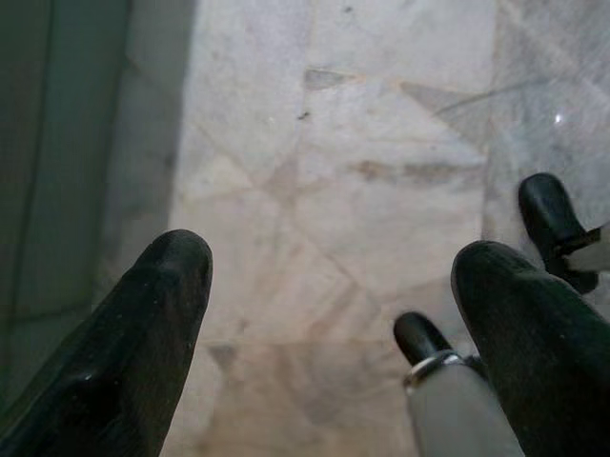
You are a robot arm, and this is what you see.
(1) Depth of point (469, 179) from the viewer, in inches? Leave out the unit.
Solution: 24.9
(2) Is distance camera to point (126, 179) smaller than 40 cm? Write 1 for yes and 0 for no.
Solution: 0
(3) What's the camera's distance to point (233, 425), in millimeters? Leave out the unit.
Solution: 686
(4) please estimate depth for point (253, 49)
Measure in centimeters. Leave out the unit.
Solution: 69.3
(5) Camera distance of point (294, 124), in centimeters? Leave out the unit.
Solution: 67.7
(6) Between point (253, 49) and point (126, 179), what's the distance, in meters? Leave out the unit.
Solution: 0.339
